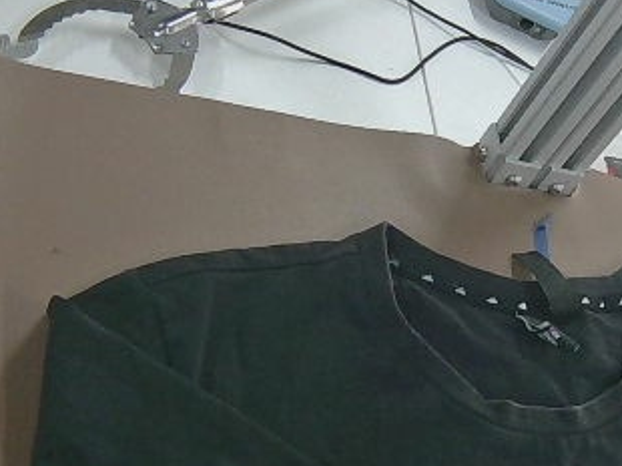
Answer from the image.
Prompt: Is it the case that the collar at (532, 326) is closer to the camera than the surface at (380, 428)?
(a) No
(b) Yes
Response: (a)

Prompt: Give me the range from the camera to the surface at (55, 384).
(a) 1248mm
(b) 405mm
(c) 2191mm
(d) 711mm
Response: (b)

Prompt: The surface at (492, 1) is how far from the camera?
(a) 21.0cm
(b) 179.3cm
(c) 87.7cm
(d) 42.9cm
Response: (c)

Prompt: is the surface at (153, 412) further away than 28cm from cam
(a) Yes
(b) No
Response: (a)

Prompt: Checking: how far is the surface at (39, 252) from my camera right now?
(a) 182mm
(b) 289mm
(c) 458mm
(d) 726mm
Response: (c)

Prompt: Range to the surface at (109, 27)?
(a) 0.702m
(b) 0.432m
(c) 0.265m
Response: (a)

